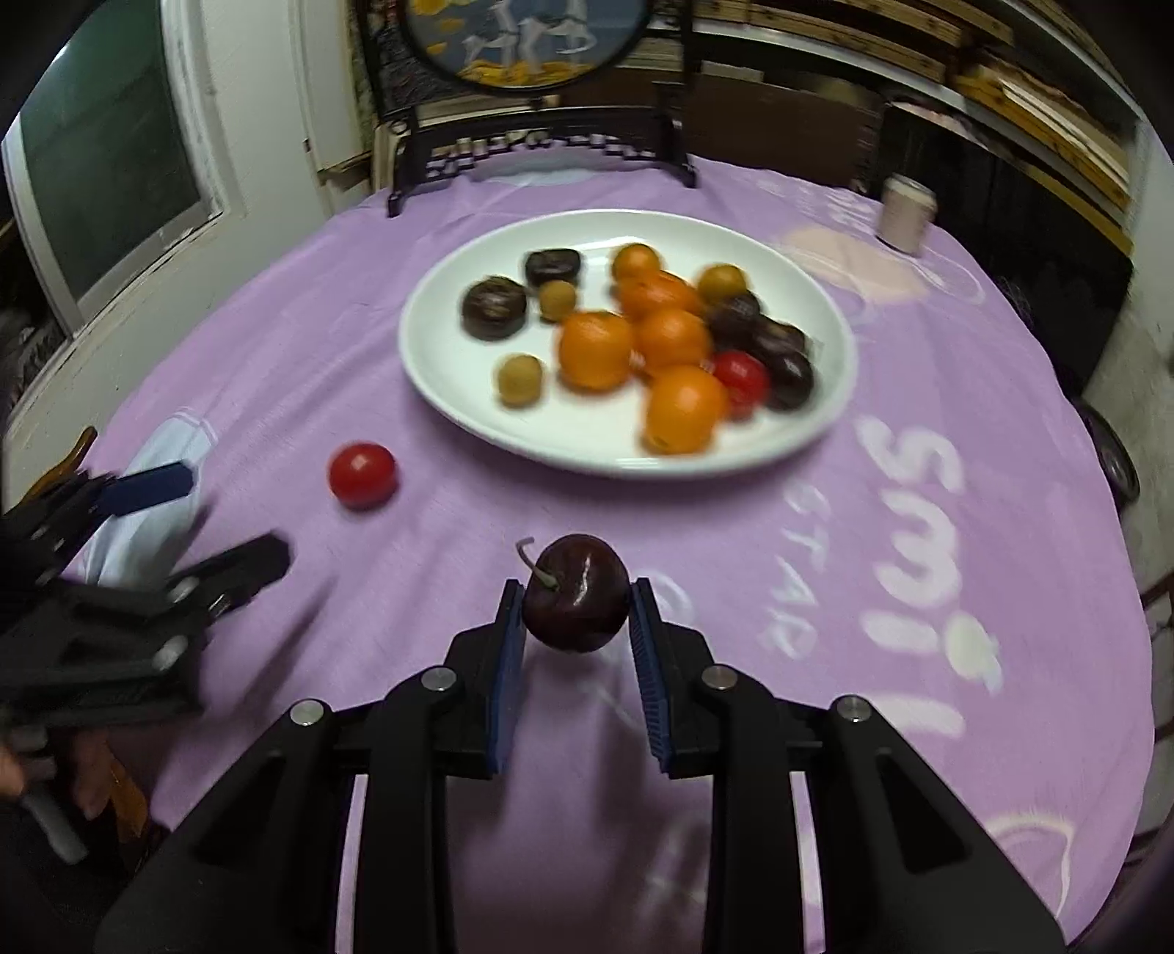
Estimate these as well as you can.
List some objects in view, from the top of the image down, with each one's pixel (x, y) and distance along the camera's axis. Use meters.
1. white cylindrical container: [909, 207], 0.337 m
2. orange fruit: [632, 260], 0.251 m
3. dark brown dried mushroom: [541, 267], 0.265 m
4. orange fruit: [717, 283], 0.239 m
5. orange fruit: [648, 293], 0.226 m
6. green olive: [557, 299], 0.249 m
7. dark brown dried mushroom: [493, 308], 0.239 m
8. dark brown dried mushroom: [732, 323], 0.215 m
9. orange fruit: [668, 337], 0.204 m
10. dark brown dried mushroom: [771, 338], 0.220 m
11. orange fruit: [594, 348], 0.204 m
12. white plate: [453, 370], 0.232 m
13. red cherry tomato: [745, 379], 0.193 m
14. green olive: [519, 379], 0.206 m
15. orange fruit: [685, 405], 0.178 m
16. red cherry tomato: [362, 475], 0.180 m

